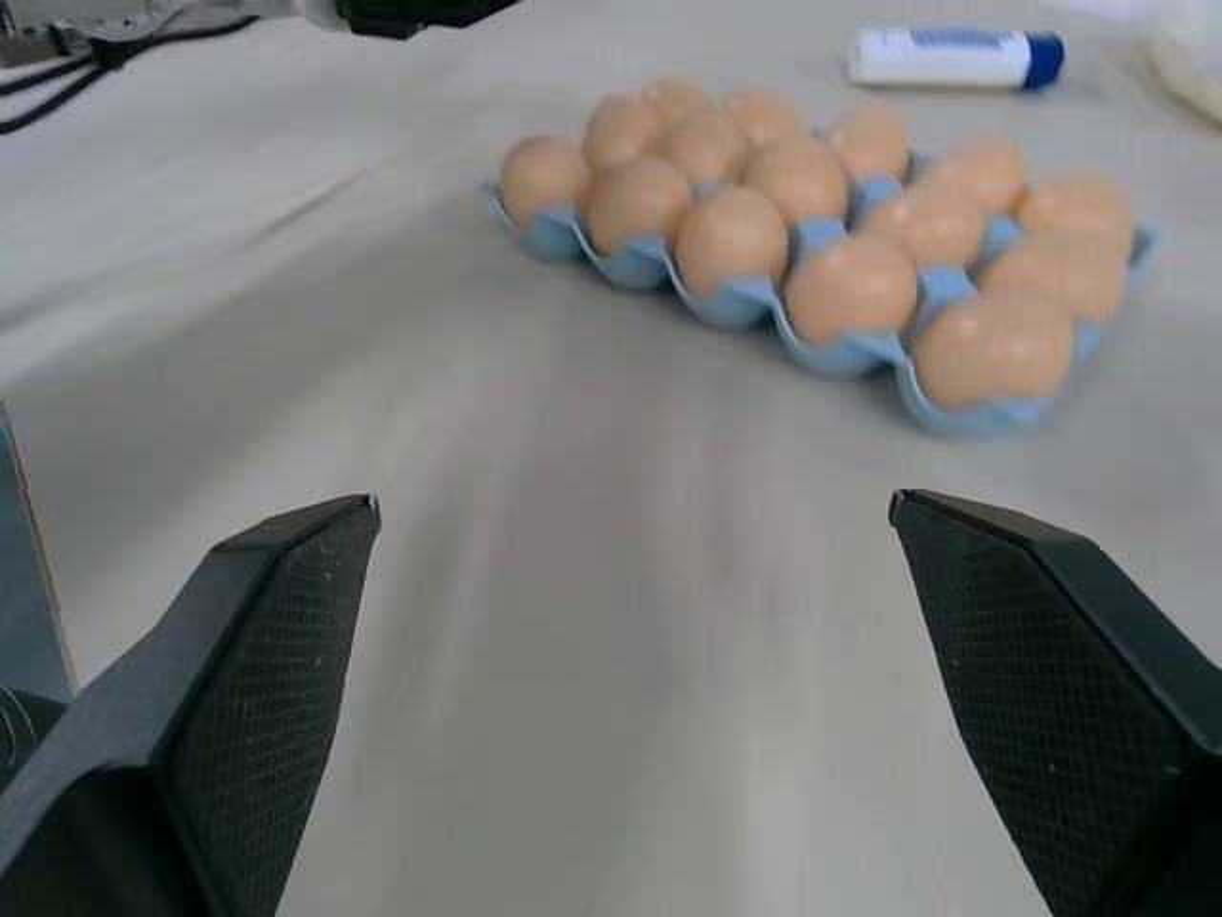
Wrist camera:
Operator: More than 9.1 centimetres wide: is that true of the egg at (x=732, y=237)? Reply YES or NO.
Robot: NO
